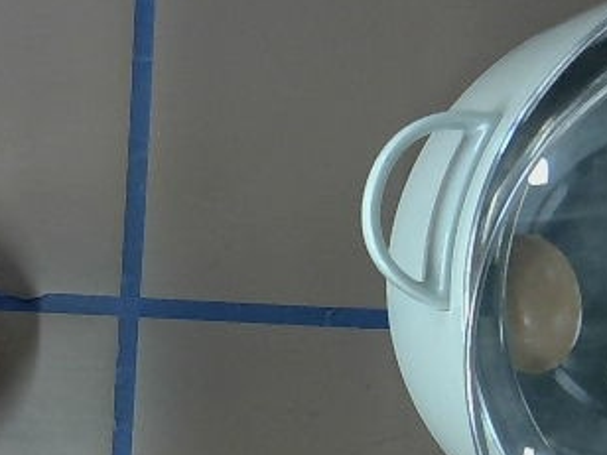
- The spot at pixel [263, 50] and the spot at pixel [475, 190]: which is further from the camera? Reply in plain English.
- The spot at pixel [263, 50], it's more distant.
- What depth does the camera see the spot at pixel [182, 235] at? Reply in plain English.
- Roughly 45 centimetres.
- The spot at pixel [462, 223] is how far from the camera? Reply in plain English.
- Depth: 34 centimetres.
- Distance, the spot at pixel [182, 235] to the spot at pixel [280, 95]? Reply in plain English.
- roughly 8 centimetres
- Can you measure the spot at pixel [462, 223] to the spot at pixel [81, 99]? Reply in plain English.
- About 20 centimetres, straight-line.
